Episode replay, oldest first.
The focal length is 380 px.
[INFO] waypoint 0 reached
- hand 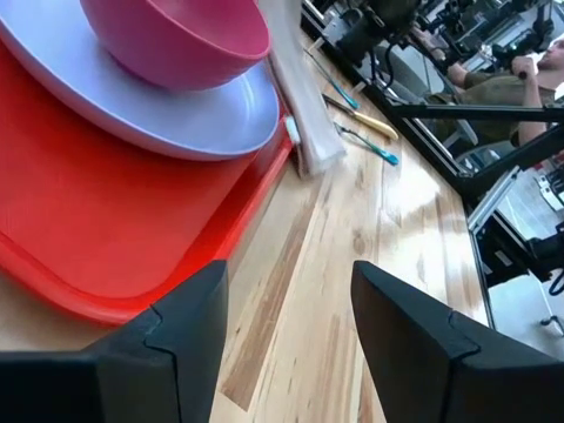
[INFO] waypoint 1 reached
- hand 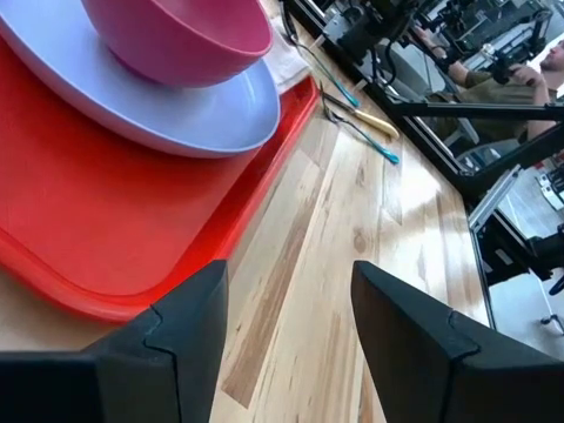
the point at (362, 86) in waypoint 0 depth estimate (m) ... 0.703
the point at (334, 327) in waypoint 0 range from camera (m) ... 0.308
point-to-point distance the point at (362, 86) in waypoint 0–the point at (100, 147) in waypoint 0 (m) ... 0.564
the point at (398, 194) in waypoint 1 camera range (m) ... 0.559
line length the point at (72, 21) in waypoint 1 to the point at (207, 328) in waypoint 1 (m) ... 0.294
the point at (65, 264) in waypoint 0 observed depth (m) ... 0.186
